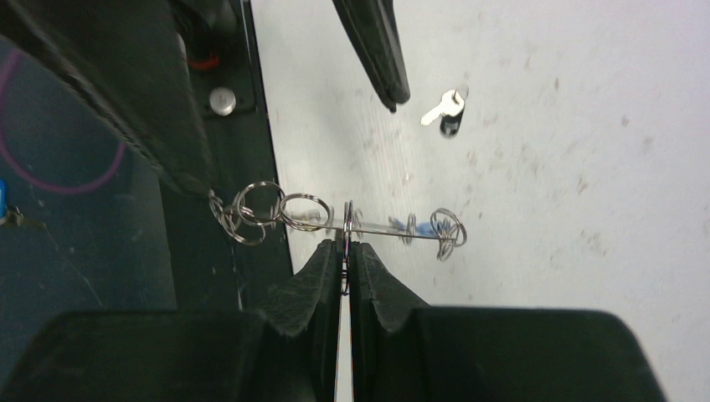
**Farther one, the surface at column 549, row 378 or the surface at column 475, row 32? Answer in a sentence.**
Of the surface at column 549, row 378 and the surface at column 475, row 32, the more distant from the viewpoint is the surface at column 475, row 32.

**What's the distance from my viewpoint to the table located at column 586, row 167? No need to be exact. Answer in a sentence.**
The depth at the table located at column 586, row 167 is 17 in.

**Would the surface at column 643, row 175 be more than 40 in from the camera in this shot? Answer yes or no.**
No

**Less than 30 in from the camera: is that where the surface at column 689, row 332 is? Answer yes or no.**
Yes

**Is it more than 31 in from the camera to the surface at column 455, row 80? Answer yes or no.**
No

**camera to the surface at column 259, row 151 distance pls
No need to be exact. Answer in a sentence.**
The distance between the lens and the surface at column 259, row 151 is 16 in.

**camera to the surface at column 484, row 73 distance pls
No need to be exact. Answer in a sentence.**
Along the camera's viewing axis, the surface at column 484, row 73 is 17 in out.

